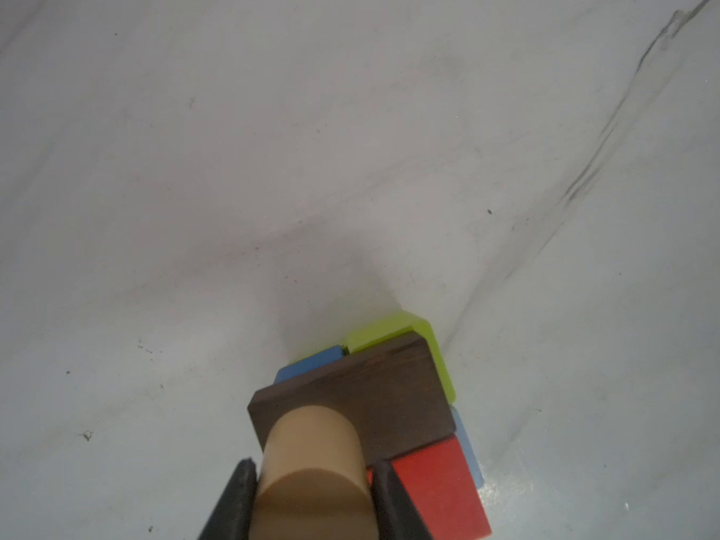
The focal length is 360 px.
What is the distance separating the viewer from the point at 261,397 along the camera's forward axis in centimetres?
11.1

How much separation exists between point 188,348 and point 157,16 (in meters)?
0.146

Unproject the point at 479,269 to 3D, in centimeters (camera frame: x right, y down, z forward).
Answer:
(5.5, 0.0, 17.8)

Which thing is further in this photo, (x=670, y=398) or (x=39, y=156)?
(x=670, y=398)

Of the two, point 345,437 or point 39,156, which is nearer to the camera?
point 345,437

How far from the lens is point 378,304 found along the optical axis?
0.172m

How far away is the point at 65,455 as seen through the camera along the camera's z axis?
0.156 meters

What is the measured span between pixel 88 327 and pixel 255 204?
3.83 inches

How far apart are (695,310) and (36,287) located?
1.025 ft

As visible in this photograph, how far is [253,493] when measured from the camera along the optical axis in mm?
81

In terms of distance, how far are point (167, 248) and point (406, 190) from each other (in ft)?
0.379

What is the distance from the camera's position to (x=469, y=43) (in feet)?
0.577

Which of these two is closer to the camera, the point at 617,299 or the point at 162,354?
the point at 162,354

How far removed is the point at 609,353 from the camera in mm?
185

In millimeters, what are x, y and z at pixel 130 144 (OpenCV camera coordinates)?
(-109, -55, 158)

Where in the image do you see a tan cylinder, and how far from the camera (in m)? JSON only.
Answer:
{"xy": [313, 498], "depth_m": 0.078}

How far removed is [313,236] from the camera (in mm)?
168

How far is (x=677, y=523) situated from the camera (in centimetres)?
19.0
